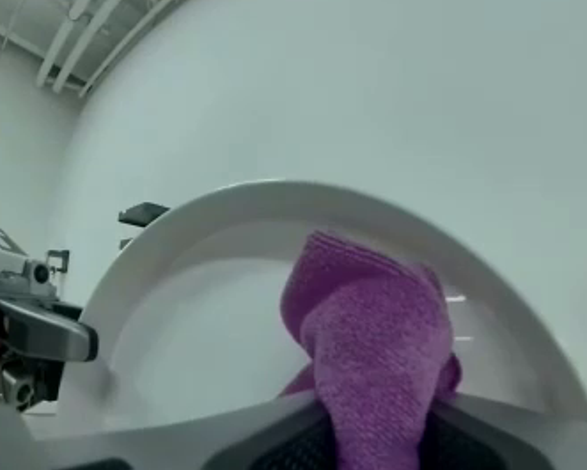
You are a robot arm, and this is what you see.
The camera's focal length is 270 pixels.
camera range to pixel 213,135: 663 mm.
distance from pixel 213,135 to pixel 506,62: 636 mm.
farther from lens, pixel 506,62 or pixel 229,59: Pixel 229,59.
